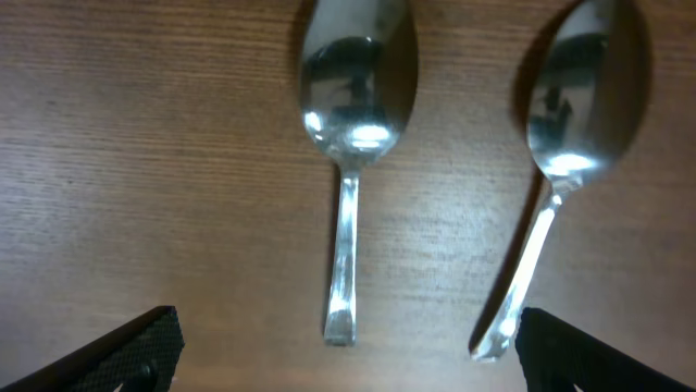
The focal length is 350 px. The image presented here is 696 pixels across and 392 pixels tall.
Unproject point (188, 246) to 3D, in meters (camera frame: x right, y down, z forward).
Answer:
(-0.079, 0.026, 0.177)

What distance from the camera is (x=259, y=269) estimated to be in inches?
7.21

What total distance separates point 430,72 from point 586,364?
0.333 ft

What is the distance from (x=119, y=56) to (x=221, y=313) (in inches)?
5.48

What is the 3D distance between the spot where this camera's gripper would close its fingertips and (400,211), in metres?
0.077

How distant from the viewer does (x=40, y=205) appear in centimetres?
16.7

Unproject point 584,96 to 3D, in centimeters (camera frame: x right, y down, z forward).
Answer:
(8.6, -3.5, 12.6)

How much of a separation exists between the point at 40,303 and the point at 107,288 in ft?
0.151

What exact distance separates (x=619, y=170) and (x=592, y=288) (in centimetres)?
6.9

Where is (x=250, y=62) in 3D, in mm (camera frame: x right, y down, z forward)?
(-35, -49, 131)

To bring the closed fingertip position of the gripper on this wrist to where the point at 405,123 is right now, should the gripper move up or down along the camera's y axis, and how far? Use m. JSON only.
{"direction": "up", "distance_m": 0.061}

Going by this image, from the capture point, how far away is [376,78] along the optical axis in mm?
122

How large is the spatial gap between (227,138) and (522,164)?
124mm

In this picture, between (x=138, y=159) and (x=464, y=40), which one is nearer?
(x=464, y=40)

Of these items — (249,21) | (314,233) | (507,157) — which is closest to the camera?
(249,21)

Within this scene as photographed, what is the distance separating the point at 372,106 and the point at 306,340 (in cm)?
14.9

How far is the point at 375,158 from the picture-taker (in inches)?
5.35

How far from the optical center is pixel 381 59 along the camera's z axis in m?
0.122

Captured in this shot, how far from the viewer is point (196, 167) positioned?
0.506 ft

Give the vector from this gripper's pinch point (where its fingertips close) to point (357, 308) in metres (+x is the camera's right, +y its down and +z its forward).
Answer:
(0.007, 0.028, 0.100)

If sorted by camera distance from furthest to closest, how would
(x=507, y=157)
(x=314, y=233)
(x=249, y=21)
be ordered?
(x=314, y=233)
(x=507, y=157)
(x=249, y=21)

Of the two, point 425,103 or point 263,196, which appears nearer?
point 425,103

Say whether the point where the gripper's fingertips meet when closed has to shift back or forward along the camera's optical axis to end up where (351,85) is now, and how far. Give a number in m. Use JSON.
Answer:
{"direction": "forward", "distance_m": 0.028}

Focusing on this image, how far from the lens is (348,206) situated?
159mm

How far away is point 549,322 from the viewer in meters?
0.081

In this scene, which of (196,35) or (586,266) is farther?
(586,266)

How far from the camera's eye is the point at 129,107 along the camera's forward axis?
141 mm
